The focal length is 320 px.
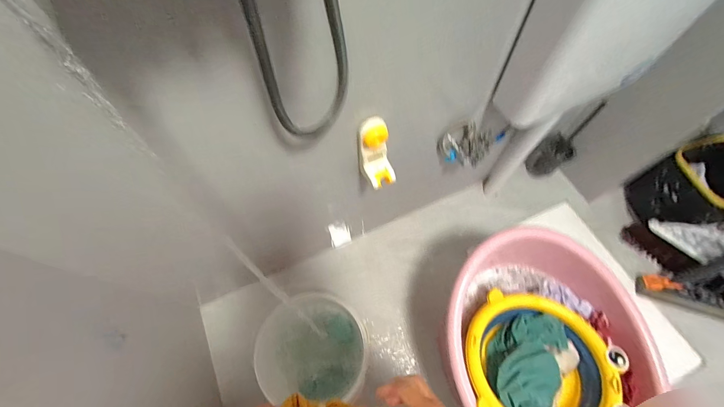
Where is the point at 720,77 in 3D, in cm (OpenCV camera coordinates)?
(82.3, -28.9, 72.6)

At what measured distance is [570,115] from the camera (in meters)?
1.01

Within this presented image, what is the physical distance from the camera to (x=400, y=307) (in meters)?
1.01

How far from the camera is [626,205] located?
1070 millimetres

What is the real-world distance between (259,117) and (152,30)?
17.9cm

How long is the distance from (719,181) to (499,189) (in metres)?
0.63

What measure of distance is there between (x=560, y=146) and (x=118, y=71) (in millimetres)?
1183

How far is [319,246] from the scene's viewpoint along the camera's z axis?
103.6 cm

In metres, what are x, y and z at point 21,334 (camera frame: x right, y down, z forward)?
(-0.455, 0.175, 0.422)

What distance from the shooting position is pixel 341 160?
0.95 metres

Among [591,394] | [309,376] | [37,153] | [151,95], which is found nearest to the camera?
[151,95]

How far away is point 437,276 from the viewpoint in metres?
1.06

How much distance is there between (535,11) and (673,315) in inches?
40.90

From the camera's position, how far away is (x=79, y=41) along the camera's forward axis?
1.042ft

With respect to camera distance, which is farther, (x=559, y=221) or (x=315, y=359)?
(x=559, y=221)

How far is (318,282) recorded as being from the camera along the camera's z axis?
102.9 cm

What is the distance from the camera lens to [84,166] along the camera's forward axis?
0.52m

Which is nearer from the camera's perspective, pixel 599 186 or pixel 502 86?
pixel 502 86

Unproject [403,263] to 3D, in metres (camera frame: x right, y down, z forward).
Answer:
(0.141, 0.203, 1.064)

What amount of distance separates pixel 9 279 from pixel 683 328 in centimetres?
158.3

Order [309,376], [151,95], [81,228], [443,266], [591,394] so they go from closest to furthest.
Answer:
[151,95] → [81,228] → [591,394] → [309,376] → [443,266]

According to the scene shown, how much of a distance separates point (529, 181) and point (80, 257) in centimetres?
122.0

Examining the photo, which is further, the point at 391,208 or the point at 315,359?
the point at 391,208
